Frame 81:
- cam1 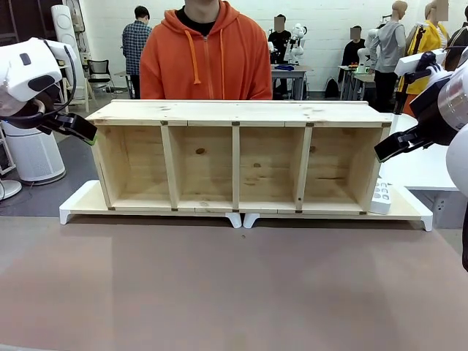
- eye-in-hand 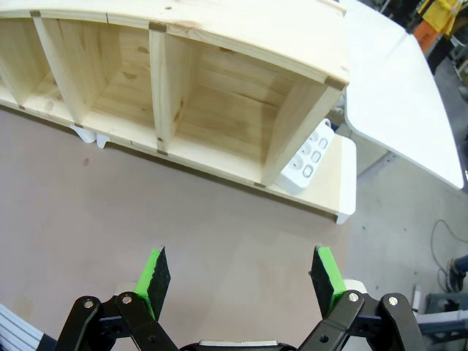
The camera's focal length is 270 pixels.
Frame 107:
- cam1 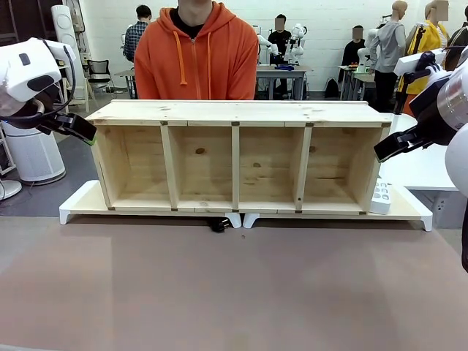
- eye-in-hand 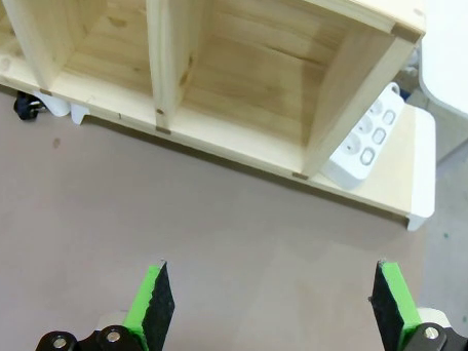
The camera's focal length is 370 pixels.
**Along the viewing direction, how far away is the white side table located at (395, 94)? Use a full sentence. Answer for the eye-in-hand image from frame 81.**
The distance between the lens and the white side table located at (395, 94) is 86.3 cm.

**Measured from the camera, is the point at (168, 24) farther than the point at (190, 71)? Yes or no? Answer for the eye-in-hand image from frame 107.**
No.

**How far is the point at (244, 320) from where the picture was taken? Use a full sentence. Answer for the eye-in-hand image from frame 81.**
In camera coordinates, the point at (244, 320) has a depth of 43.1 cm.

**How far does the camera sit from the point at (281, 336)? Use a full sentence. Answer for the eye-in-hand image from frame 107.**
Measured from the camera, the point at (281, 336) is 44.7 cm away.

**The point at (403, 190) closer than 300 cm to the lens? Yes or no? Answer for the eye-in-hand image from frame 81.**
Yes.

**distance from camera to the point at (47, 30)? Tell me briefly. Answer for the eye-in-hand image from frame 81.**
The point at (47, 30) sits 24.8 cm from the camera.

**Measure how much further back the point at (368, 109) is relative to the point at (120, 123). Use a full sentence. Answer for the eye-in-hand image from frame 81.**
The front-to-back separation from the point at (120, 123) back to the point at (368, 109) is 30.4 cm.

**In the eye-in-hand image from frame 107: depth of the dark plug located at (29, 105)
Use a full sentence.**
Seen from the camera, the dark plug located at (29, 105) lies at a depth of 50.8 cm.

